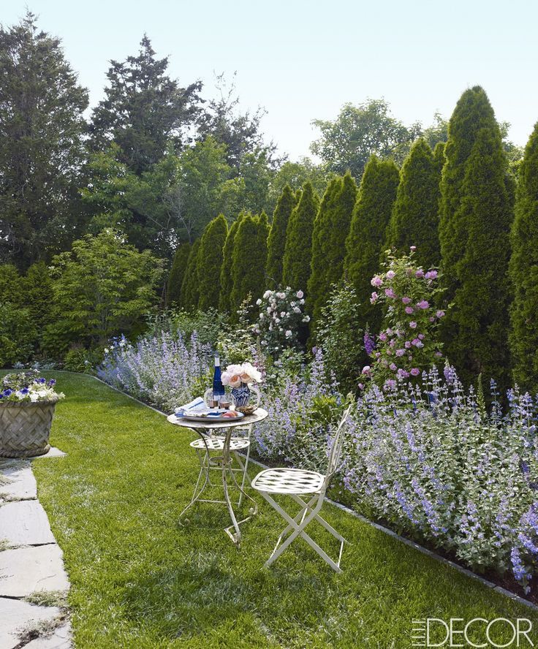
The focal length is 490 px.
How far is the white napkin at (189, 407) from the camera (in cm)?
381.2
